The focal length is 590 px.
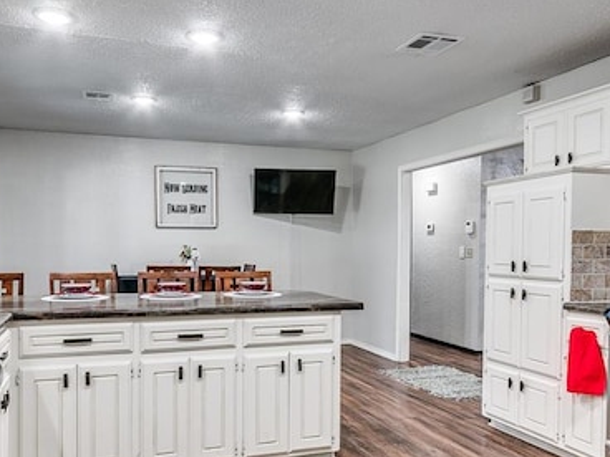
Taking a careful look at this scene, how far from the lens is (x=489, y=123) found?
4911mm

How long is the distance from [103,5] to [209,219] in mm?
4062

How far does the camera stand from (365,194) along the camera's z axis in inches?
284

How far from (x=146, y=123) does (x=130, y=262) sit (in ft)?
5.38

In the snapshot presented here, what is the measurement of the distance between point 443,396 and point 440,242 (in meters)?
2.94

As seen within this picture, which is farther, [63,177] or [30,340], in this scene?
[63,177]

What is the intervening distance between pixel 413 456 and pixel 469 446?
1.38 ft

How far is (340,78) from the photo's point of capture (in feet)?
14.3

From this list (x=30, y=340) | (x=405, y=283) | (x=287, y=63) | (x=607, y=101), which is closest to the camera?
(x=30, y=340)

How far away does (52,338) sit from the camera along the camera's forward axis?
2831 millimetres

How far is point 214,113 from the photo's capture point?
5550 mm

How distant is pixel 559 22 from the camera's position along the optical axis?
3.22m

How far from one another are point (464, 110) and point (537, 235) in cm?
199

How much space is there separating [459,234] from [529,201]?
336 centimetres

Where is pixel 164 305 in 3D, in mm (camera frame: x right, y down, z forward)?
(-733, 408, 3122)

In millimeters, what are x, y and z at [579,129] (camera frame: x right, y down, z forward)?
(1651, -589, 3574)

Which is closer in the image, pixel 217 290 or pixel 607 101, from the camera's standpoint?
pixel 607 101

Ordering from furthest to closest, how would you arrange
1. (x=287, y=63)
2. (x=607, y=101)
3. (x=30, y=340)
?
(x=287, y=63), (x=607, y=101), (x=30, y=340)

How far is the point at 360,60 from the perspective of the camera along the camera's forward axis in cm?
393

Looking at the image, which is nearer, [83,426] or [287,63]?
[83,426]

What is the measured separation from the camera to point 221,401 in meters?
3.07

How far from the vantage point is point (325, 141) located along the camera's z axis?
6955 mm

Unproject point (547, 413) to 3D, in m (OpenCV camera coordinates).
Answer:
(1.43, 1.09, 3.42)
